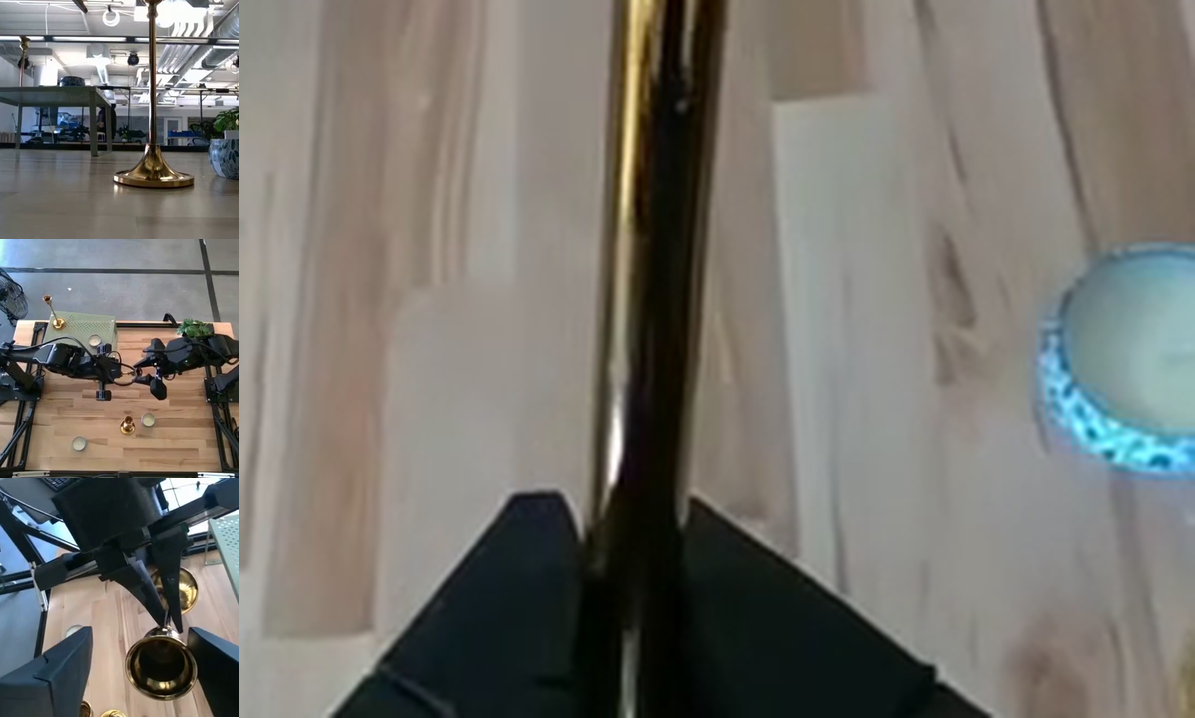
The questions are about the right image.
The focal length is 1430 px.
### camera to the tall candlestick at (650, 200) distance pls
3.5 inches

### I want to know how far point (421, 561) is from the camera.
17.6 inches

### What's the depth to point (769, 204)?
19.0 inches

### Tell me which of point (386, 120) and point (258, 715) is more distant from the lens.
Point (386, 120)

